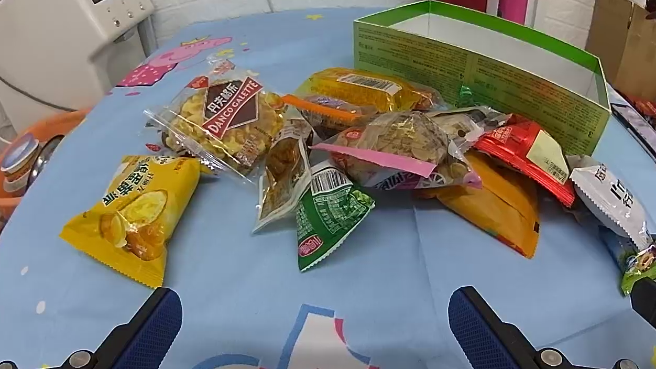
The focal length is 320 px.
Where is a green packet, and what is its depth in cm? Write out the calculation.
Location: (333, 207)
Opposite edges: (299, 201), (343, 241)
Size in pixels = √((343 − 299)² + (241 − 201)²) = 59 px
Real size ≈ 3.3 cm
Depth = focal length × real size ÷ size in pixels = 320 × 3.3 ÷ 59 = 17.9 cm
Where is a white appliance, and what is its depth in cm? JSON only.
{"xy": [62, 39], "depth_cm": 44.1}
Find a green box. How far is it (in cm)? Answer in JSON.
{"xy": [513, 68], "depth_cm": 23.0}
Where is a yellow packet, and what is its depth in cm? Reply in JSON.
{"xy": [126, 231], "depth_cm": 17.1}
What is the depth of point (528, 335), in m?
0.140
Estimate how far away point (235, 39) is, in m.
0.518
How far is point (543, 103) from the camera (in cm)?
22.5
